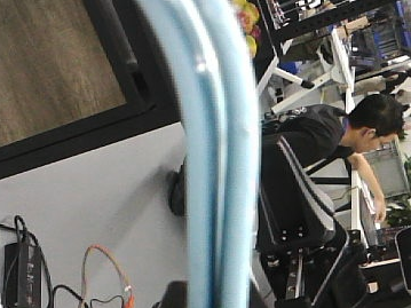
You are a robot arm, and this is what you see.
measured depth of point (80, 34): 118.7 cm
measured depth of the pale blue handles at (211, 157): 8.3 cm
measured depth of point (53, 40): 120.7 cm
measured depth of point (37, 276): 153.7 cm
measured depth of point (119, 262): 205.3 cm
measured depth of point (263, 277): 42.6 cm
